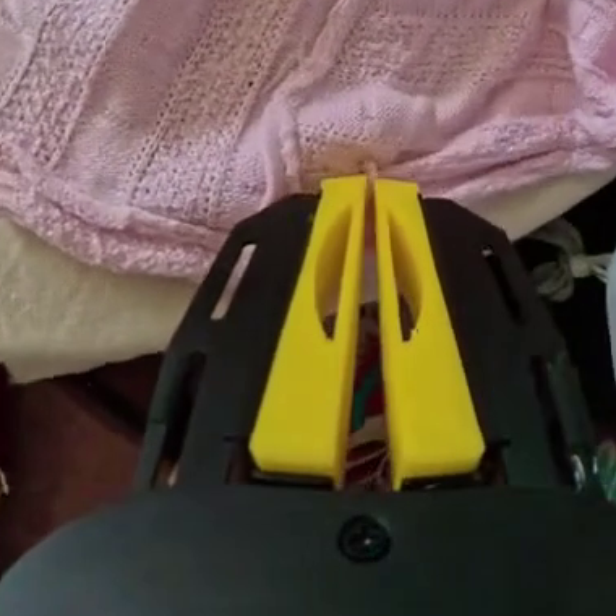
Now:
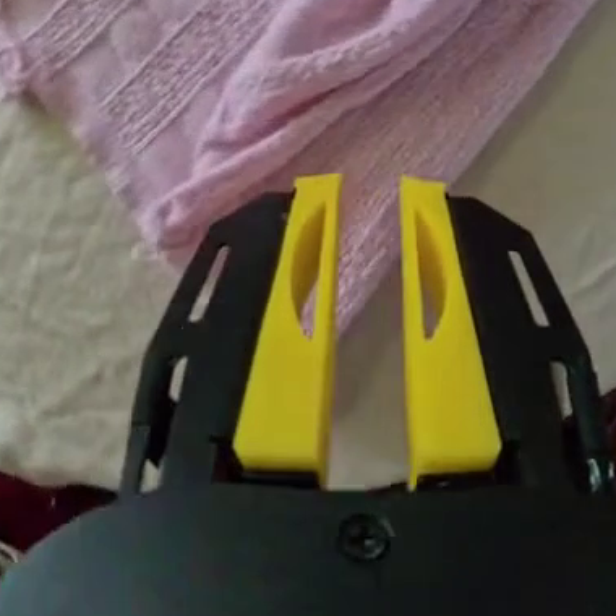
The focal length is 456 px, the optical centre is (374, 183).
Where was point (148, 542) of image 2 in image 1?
on the gripper
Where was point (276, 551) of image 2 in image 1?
on the gripper
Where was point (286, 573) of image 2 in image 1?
on the gripper
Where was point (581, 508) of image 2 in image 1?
on the gripper
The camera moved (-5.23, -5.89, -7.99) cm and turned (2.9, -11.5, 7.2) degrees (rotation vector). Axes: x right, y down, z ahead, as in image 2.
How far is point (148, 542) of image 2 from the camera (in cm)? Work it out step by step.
Same point in image 1: it moves with the camera, so can't triangulate
Depth ≈ 4.2 cm
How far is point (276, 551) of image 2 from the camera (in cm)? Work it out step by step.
Same point in image 1: it moves with the camera, so can't triangulate
Depth ≈ 4.3 cm
